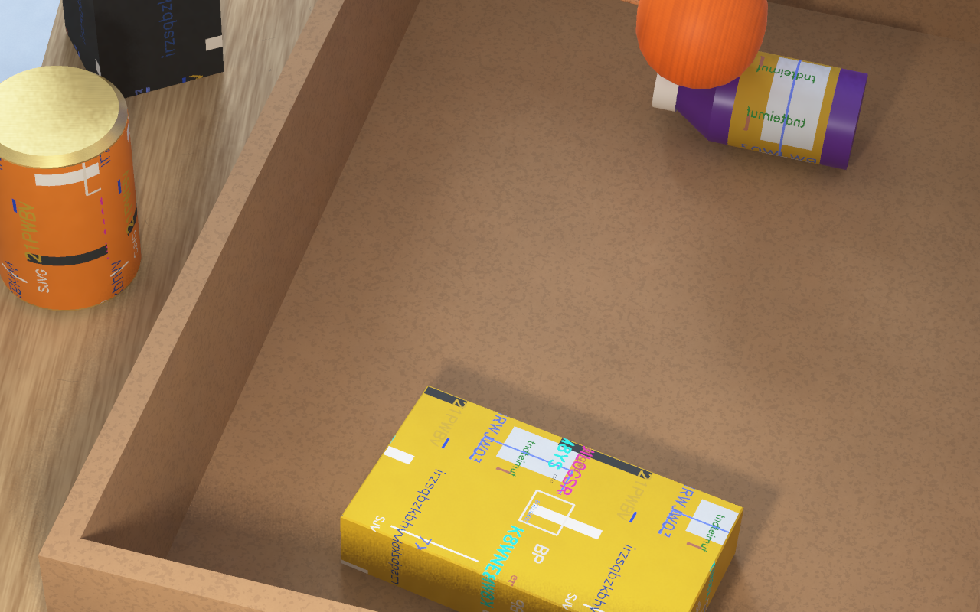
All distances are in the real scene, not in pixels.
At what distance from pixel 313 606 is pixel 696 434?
0.29 meters

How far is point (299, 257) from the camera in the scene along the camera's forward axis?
4.096 ft

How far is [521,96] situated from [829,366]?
0.25 m

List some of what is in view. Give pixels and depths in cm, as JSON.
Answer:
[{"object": "can", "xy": [66, 189], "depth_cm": 115.9}, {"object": "bottle", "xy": [776, 109], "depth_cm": 128.7}]

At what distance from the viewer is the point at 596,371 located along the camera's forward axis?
120.9 cm

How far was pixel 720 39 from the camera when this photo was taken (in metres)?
1.23

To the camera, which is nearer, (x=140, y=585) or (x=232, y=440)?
(x=140, y=585)

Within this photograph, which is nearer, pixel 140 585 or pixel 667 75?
pixel 140 585

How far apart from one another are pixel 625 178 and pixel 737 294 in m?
0.10

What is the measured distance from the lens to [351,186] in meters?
1.29

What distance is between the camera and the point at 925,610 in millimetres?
1115

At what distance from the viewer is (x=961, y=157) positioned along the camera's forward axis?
133.1 centimetres

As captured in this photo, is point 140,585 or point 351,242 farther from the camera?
point 351,242

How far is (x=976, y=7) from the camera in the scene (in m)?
1.38

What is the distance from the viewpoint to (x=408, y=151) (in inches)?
51.76

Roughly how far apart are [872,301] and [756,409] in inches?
4.03

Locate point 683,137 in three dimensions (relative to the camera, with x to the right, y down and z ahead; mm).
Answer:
(109, -95, 1332)

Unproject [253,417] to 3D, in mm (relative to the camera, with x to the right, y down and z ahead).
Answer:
(-118, 55, 1179)
